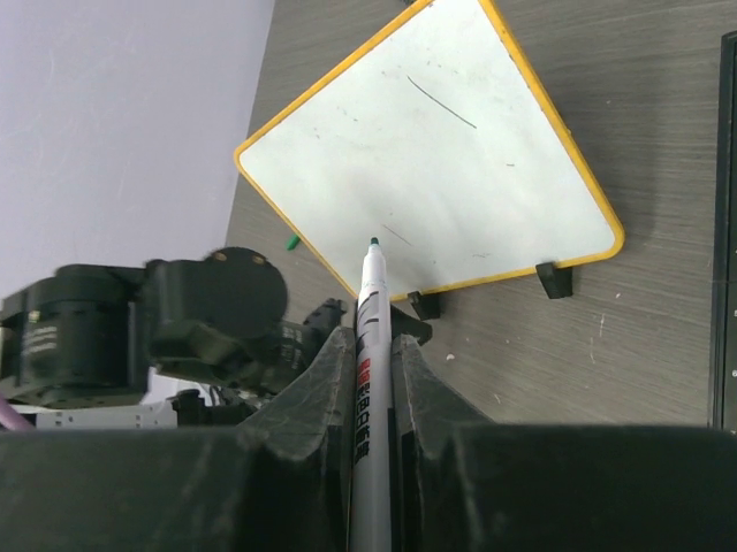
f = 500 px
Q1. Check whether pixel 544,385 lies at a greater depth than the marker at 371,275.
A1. Yes

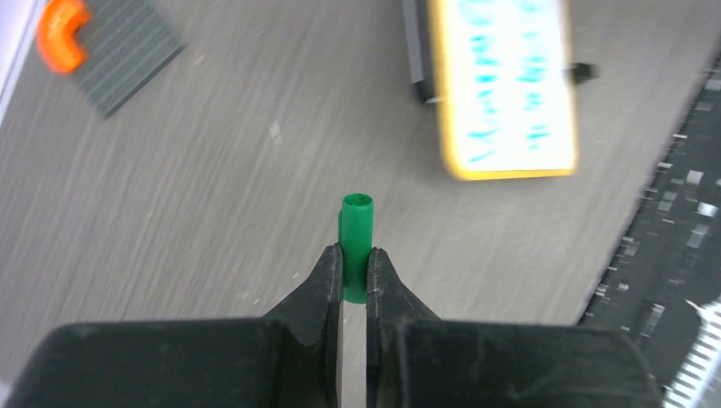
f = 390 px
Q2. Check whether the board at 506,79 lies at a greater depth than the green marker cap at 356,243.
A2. Yes

